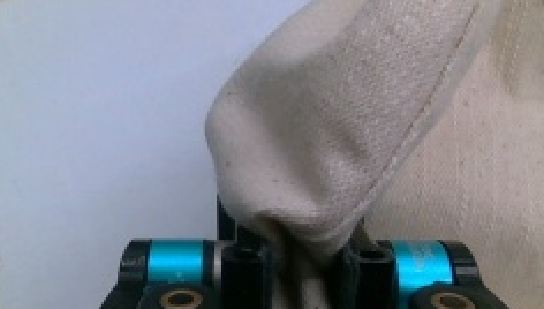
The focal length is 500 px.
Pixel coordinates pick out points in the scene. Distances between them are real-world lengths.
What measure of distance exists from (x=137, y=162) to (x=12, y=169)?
0.05 meters

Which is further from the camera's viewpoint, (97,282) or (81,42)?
(81,42)

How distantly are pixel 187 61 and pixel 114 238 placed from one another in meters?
0.09

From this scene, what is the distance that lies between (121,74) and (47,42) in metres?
0.04

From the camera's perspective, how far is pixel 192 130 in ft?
0.69

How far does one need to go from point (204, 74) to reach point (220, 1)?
43mm

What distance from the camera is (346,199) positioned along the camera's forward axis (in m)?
0.09

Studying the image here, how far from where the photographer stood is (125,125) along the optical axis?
0.21m

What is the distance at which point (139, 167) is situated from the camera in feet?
0.66

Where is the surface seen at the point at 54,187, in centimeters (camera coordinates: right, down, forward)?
(-8.9, 1.4, 19.7)

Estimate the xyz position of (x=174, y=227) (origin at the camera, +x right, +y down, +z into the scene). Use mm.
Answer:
(-38, 28, 190)

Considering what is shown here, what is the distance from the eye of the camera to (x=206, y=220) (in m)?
0.19

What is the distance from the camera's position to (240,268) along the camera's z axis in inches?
3.44

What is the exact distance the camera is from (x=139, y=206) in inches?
7.63

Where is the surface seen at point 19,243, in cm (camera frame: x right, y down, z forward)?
(-9.9, 3.4, 18.6)

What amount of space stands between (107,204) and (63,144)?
0.04m

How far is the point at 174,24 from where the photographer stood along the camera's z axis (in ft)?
0.78

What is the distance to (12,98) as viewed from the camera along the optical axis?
0.715 feet

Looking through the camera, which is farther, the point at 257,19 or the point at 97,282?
the point at 257,19

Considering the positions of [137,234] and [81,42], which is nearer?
[137,234]
